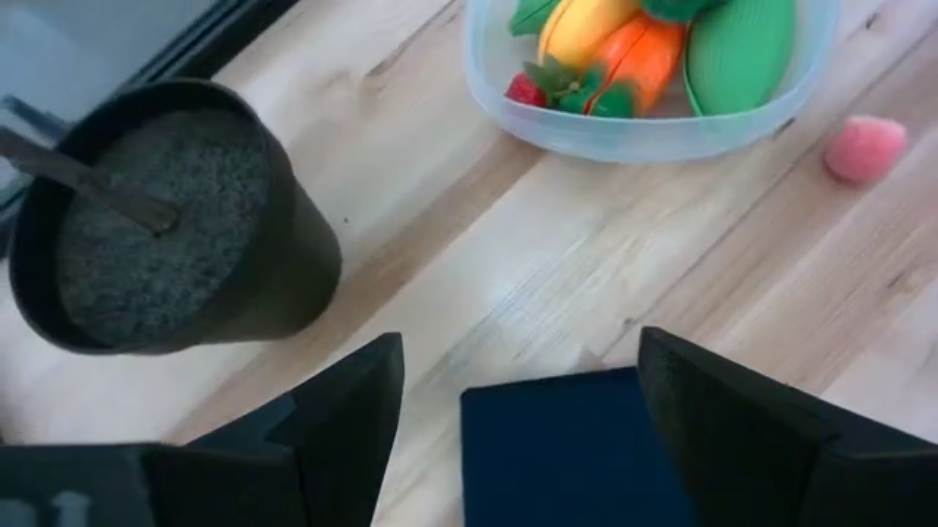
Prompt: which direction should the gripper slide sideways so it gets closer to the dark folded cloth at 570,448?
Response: right

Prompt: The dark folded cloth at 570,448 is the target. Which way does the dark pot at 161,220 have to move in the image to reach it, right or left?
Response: right

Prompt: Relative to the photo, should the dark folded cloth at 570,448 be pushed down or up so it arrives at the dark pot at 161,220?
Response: up

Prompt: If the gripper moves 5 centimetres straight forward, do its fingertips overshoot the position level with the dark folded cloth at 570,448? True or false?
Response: false

